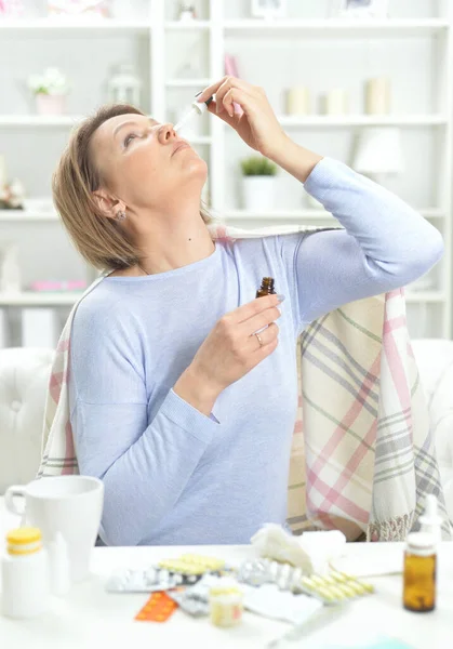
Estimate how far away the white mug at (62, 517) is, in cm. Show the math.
Endpoints: (72, 475), (72, 581)
Actual span: about 10.6 cm
Apparent span = 581 - 475 = 106 px
Focal length: about 1380 px
Distance = focal length * actual span / apparent span = 1380 * 10.6 / 106 = 138.0 cm
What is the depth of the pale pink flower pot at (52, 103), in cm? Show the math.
Endpoints: (35, 104), (65, 104)
Actual span: about 10.2 cm
Apparent span = 65 - 35 = 30 px
Distance = focal length * actual span / apparent span = 1380 * 10.2 / 30 = 469.2 cm
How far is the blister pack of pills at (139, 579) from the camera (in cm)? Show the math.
Endpoints: (107, 580), (182, 579)
Actual span: about 7.5 cm
Apparent span = sqrt((182 - 107)^2 + (580 - 579)^2) = 75 px
Distance = focal length * actual span / apparent span = 1380 * 7.5 / 75 = 138.0 cm
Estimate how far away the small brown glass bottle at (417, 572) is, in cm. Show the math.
Endpoints: (420, 532), (419, 612)
Actual span: about 7.7 cm
Apparent span = sqrt((420 - 419)^2 + (612 - 532)^2) = 80 px
Distance = focal length * actual span / apparent span = 1380 * 7.7 / 80 = 132.8 cm
